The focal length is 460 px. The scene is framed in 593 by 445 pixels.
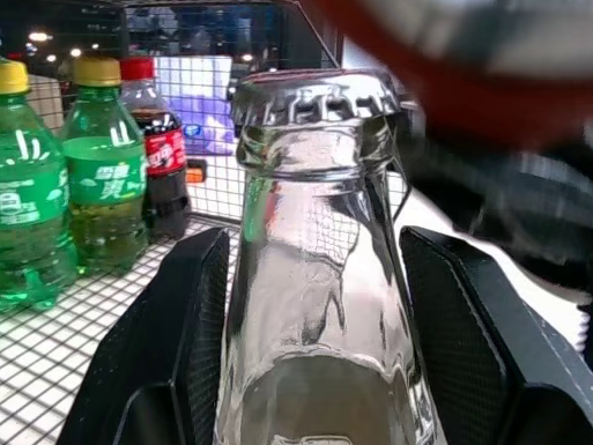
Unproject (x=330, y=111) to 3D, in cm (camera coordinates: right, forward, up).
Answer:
(0.6, 7.6, 1.9)

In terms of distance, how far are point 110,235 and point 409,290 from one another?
0.298 metres

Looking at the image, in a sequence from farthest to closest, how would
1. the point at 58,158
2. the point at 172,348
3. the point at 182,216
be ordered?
the point at 182,216
the point at 58,158
the point at 172,348

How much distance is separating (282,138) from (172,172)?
333 millimetres

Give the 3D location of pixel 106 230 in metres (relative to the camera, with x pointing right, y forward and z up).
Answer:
(-0.144, 0.340, -0.006)

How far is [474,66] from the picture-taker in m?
0.073

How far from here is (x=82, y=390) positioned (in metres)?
0.061

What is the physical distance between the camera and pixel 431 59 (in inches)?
2.90

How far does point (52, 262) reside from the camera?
304 millimetres

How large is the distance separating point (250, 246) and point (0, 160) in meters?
0.245

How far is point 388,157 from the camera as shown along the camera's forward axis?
0.081m

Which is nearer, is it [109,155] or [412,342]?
[412,342]

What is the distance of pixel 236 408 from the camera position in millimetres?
91

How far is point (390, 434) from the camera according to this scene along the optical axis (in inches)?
3.46

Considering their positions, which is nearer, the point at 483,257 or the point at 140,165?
the point at 483,257

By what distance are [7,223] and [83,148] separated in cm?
7.3

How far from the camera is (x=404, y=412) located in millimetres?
88

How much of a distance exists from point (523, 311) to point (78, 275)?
1.116ft

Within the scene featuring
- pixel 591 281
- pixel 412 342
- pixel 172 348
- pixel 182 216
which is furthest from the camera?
pixel 182 216

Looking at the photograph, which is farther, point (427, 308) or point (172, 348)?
point (427, 308)

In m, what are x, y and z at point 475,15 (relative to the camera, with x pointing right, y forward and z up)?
(0.028, 0.070, 0.032)

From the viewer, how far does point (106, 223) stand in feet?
1.108
